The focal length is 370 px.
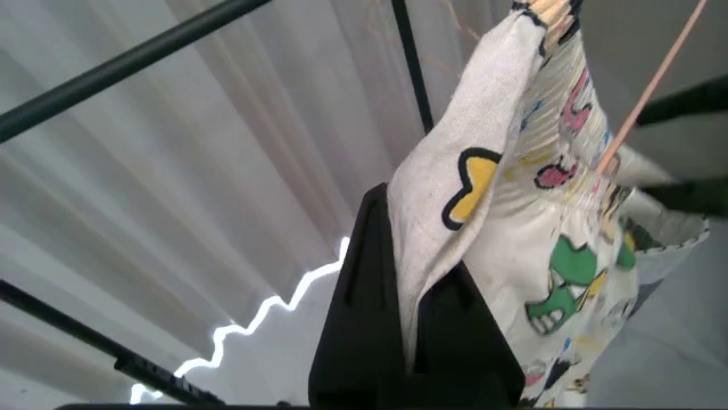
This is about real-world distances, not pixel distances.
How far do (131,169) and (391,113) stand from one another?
2.302 feet

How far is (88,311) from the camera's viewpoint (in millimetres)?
944

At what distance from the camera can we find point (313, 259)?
123.4cm

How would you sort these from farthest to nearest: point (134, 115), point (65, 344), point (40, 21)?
1. point (65, 344)
2. point (134, 115)
3. point (40, 21)

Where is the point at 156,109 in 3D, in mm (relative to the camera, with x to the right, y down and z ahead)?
(-460, -215, 813)

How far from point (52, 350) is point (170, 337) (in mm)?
278

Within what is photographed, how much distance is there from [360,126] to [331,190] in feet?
0.706

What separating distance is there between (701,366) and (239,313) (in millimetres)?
1314

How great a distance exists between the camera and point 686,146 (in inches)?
51.38

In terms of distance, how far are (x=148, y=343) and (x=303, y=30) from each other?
979mm

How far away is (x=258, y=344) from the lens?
1301 mm

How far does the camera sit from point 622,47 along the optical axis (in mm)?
1324

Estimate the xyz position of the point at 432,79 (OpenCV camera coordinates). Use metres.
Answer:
(0.214, -0.393, 1.134)

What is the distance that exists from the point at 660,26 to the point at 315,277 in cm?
140.8

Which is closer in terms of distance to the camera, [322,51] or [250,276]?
[322,51]

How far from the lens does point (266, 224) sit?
1.085m

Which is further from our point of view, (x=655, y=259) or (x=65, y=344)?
(x=65, y=344)

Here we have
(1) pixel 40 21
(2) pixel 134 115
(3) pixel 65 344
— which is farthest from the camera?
(3) pixel 65 344

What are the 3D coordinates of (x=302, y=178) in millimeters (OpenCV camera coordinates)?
(-179, -83, 1081)

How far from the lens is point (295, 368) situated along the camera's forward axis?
1.306 metres

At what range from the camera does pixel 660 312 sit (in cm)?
107.9

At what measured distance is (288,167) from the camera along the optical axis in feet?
3.417

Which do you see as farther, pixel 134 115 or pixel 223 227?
pixel 223 227
